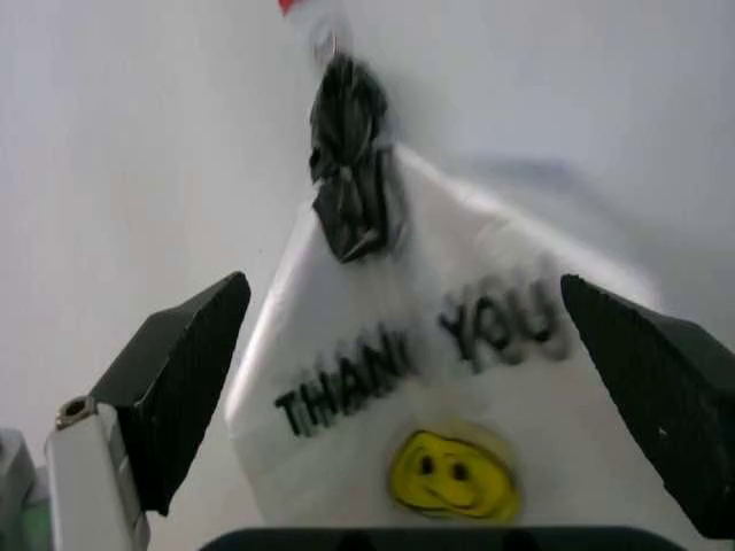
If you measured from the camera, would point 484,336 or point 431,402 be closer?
point 484,336
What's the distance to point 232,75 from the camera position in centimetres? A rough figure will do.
34cm
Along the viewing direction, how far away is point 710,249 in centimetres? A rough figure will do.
24cm
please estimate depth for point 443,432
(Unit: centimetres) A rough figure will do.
30cm
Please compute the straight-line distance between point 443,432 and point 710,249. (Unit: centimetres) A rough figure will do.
20cm
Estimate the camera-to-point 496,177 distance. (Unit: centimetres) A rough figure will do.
26cm
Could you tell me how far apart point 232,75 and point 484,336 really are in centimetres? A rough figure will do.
28cm
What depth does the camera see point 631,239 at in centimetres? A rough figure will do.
26cm
